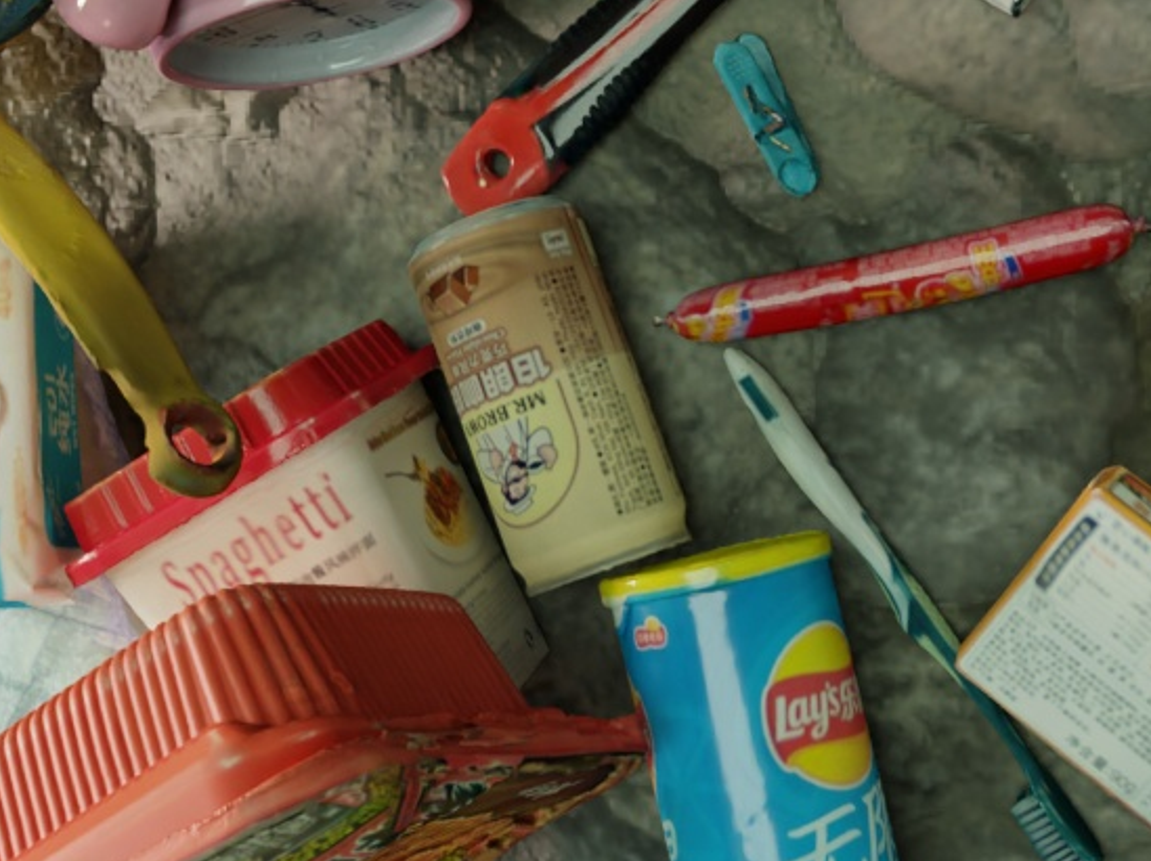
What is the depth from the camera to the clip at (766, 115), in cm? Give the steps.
Edges: (732, 40), (809, 194)
Physical size across the line of sight ≈ 5.3 cm
Size in the image = sqrt((809 - 732)^2 + (194 - 40)^2) = 172 px
Focal length ≈ 1920 px
Depth = focal length * physical size / size in the image = 1920 * 5.3 / 172 = 59.2 cm
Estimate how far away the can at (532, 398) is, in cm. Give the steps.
Edges: (482, 212), (613, 569)
Physical size across the line of sight ≈ 12.0 cm
Size in the image = sqrt((613 - 482)^2 + (569 - 212)^2) = 380 px
Depth = focal length * physical size / size in the image = 1920 * 12.0 / 380 = 60.6 cm
